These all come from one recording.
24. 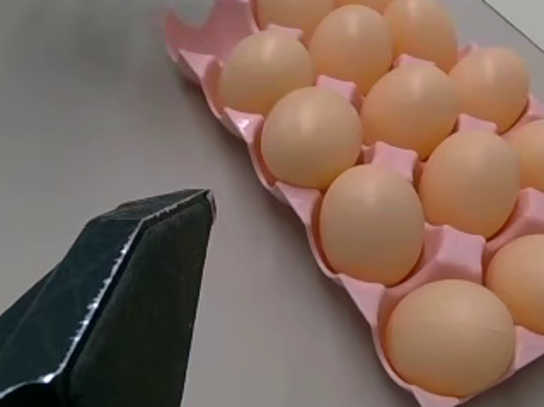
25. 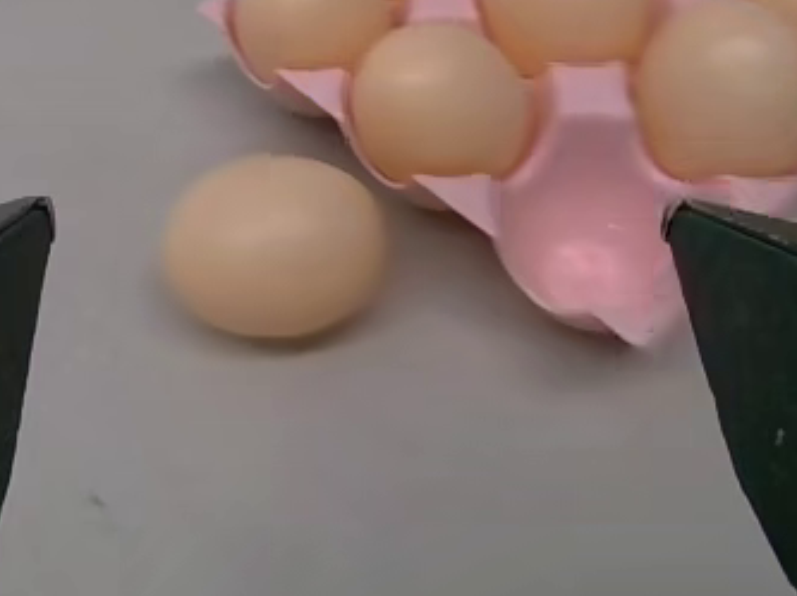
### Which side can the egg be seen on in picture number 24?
right

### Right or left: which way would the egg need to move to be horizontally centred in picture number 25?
right

